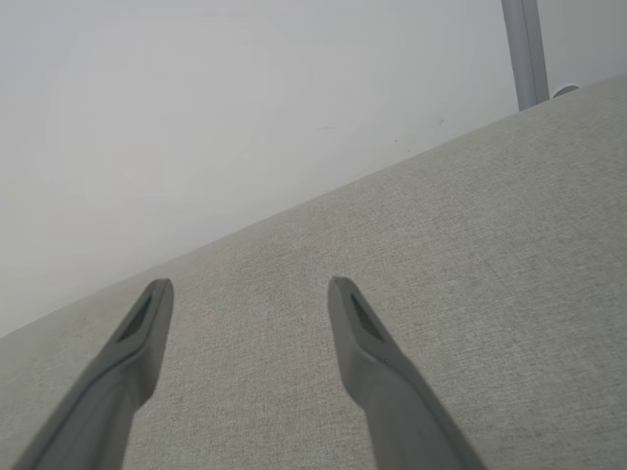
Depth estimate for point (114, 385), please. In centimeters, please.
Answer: Roughly 7 centimeters.
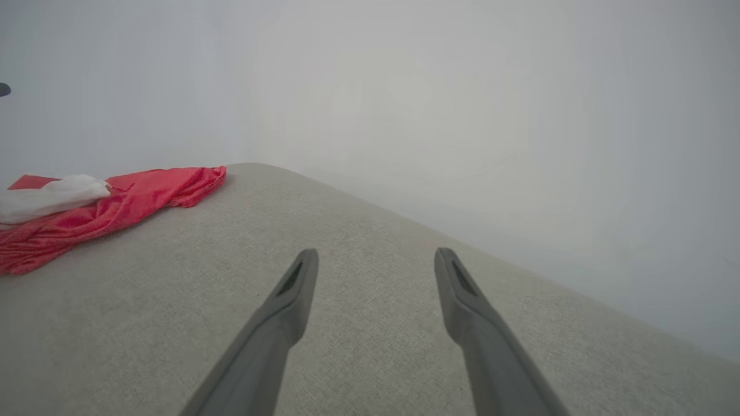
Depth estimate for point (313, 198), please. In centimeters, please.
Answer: Roughly 42 centimeters.
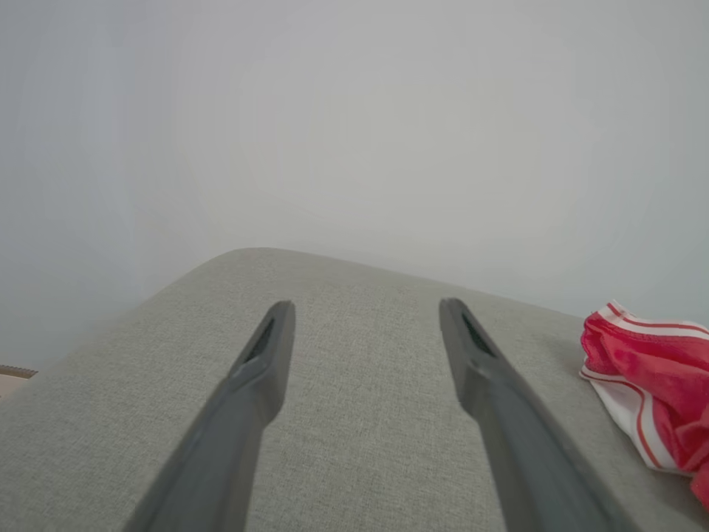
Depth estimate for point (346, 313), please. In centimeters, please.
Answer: Roughly 39 centimeters.
